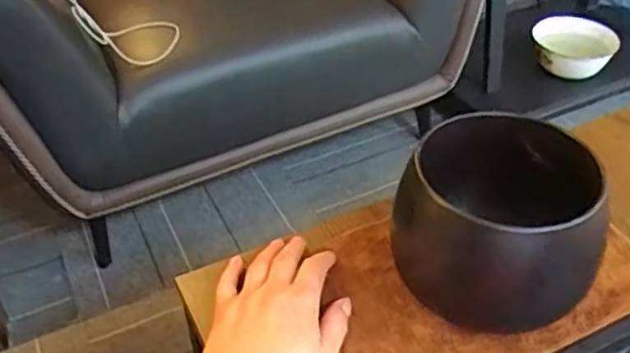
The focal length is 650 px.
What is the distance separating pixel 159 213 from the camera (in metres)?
1.349

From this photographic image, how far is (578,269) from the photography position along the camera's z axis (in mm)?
432

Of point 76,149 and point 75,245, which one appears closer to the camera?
point 76,149

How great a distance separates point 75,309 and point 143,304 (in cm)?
13.1

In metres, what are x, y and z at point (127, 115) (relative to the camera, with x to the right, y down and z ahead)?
(-0.322, -0.106, 1.123)

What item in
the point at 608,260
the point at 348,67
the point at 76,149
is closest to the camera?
the point at 608,260

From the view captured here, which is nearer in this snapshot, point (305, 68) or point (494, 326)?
point (494, 326)

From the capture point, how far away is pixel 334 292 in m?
0.506

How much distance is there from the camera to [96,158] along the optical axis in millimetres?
1161

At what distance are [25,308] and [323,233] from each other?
2.616ft

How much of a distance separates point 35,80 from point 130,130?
0.240 m

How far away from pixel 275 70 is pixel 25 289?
0.602m

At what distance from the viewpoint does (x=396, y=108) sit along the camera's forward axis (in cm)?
139.2

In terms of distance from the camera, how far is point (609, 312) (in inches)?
19.60

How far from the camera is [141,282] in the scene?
1213 millimetres

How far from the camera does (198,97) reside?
3.823 feet

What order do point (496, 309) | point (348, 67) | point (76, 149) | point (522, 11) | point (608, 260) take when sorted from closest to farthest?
point (496, 309) → point (608, 260) → point (76, 149) → point (348, 67) → point (522, 11)

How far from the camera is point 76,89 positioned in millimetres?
951

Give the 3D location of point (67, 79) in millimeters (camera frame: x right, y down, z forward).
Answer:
(-349, -137, 918)

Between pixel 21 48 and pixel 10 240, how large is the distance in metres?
0.509

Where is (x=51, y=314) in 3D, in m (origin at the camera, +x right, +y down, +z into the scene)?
(-0.467, 0.244, 1.155)

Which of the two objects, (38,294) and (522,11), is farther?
(522,11)

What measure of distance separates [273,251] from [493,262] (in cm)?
17.7
